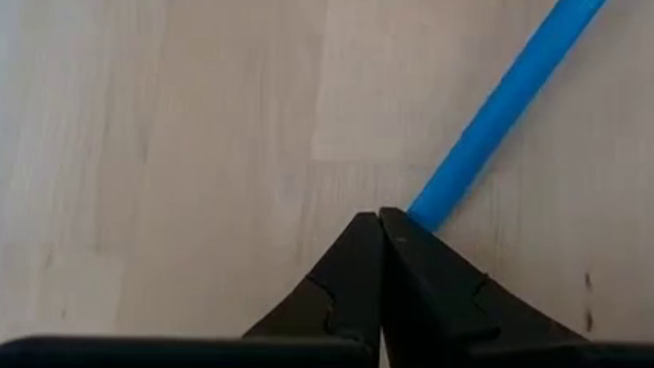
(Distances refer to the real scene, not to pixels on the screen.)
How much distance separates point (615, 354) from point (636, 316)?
0.064m

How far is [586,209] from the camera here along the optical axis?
9.5 centimetres

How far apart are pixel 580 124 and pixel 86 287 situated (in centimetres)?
11.6

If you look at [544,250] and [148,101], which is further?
[148,101]

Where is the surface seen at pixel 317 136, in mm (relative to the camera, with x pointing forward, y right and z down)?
(113, -2, -10)

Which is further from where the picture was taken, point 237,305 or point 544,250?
point 237,305

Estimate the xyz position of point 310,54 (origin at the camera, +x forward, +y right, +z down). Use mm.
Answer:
(117, -4, -29)

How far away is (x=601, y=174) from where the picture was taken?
9.5 centimetres

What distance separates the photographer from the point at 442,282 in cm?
7.5

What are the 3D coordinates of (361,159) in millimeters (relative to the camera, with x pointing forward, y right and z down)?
(109, 7, -5)

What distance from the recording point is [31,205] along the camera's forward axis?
5.28 inches

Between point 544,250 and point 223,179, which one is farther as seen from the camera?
point 223,179

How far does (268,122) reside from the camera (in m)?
0.118

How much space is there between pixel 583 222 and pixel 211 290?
79 millimetres

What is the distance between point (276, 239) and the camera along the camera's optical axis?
119mm

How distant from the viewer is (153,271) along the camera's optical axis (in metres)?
0.126

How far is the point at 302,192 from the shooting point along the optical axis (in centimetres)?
11.2

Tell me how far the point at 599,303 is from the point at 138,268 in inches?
3.89

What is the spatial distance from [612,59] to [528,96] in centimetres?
1.9

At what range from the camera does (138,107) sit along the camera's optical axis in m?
0.130
